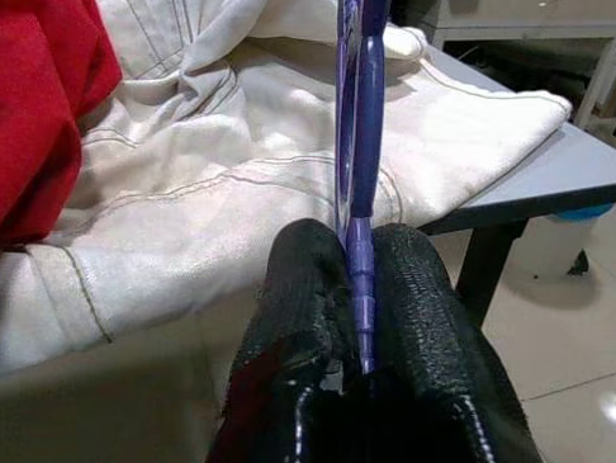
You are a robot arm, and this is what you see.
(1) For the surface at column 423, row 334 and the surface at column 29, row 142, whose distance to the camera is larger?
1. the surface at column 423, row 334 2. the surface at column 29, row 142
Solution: 2.
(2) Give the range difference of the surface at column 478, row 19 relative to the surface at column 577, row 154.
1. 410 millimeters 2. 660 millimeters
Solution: 2.
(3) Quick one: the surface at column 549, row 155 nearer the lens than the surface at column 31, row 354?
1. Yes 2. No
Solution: 2.
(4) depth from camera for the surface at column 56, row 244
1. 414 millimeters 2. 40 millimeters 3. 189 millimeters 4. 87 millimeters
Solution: 3.
